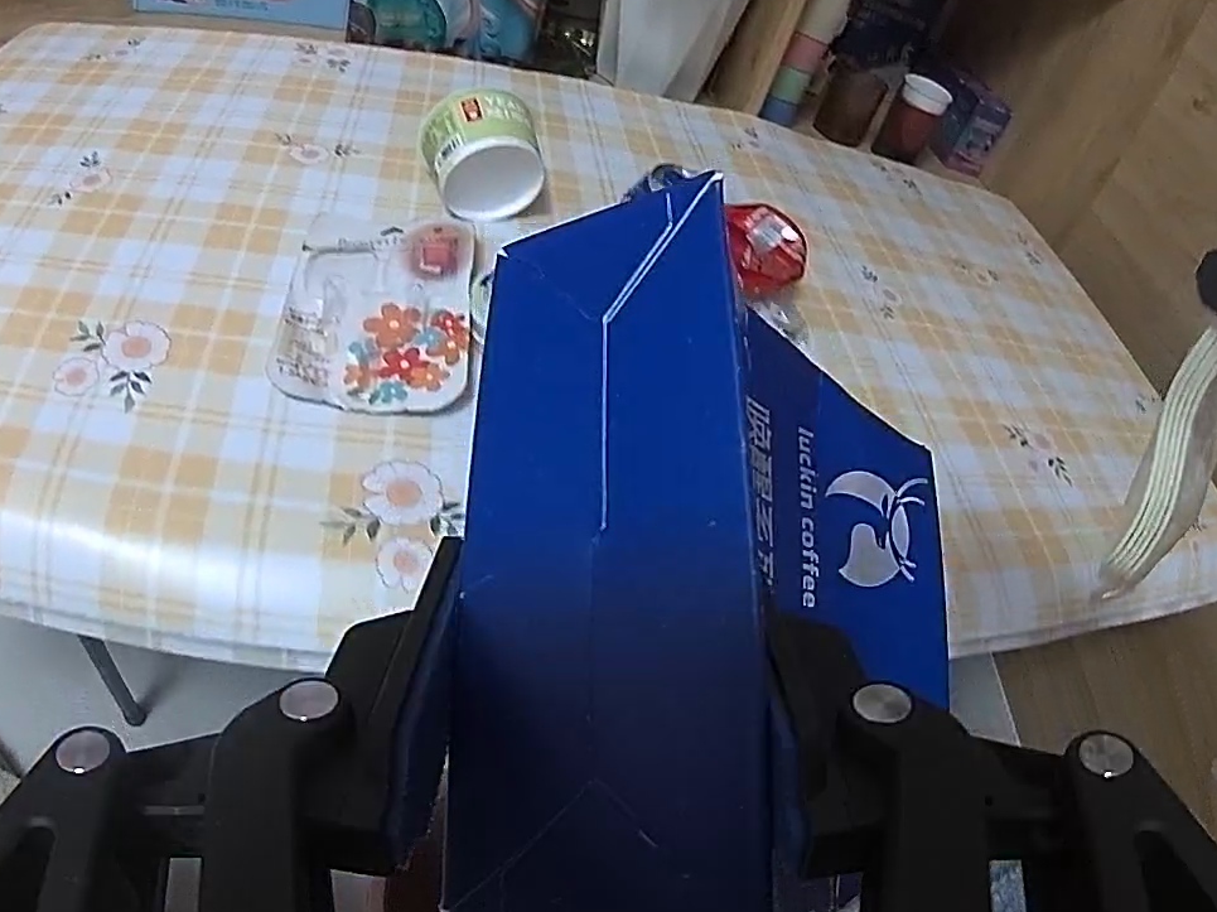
Operator: How far is the blue Luckin Coffee paper bag @ column 623, row 565 from the green-lidded cup @ column 481, row 149?
Robot: A string stretched from the blue Luckin Coffee paper bag @ column 623, row 565 to the green-lidded cup @ column 481, row 149 would measure 16.6 in.
Operator: I'm about to grab the green-lidded cup @ column 481, row 149. How wide is it?
Robot: A grasp on the green-lidded cup @ column 481, row 149 requires a jaw opening of about 3.0 in.
Operator: closer to camera: the blue Luckin Coffee paper bag @ column 623, row 565 or the flowered wrapper @ column 381, row 337?
Robot: Looking at the blue Luckin Coffee paper bag @ column 623, row 565 and the flowered wrapper @ column 381, row 337, what sits nearer the lens is the blue Luckin Coffee paper bag.
Operator: Along the viewing direction, how far away is the green-lidded cup @ column 481, row 149?
Robot: The scene depth at the green-lidded cup @ column 481, row 149 is 19.0 in.
Operator: Estimate how far from the lens the table @ column 5, row 260 is.
Robot: The camera's distance to the table @ column 5, row 260 comes out to 15.0 in.
